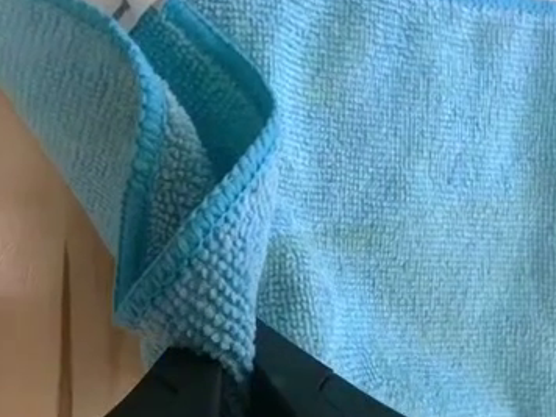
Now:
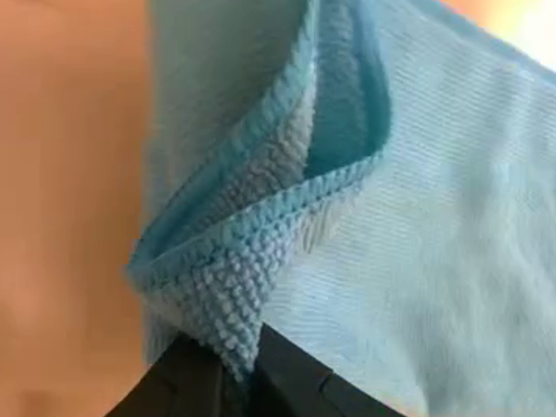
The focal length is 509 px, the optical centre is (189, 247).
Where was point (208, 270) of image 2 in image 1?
moved
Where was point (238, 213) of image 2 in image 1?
moved
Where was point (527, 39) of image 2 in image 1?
out of view
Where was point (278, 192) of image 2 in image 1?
moved
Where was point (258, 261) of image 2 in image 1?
moved
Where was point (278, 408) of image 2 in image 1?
on the gripper
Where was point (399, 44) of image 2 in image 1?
out of view
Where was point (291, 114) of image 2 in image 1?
moved
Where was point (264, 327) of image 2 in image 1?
on the gripper
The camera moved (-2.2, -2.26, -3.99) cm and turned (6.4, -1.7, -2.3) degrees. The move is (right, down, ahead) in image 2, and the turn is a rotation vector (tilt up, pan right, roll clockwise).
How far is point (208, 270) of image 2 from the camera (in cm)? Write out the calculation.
Same point in image 1: it moved, so can't triangulate
Depth by eye ≈ 8.2 cm
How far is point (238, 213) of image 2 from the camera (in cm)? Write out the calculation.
Same point in image 1: it moved, so can't triangulate
Depth by eye ≈ 8.5 cm
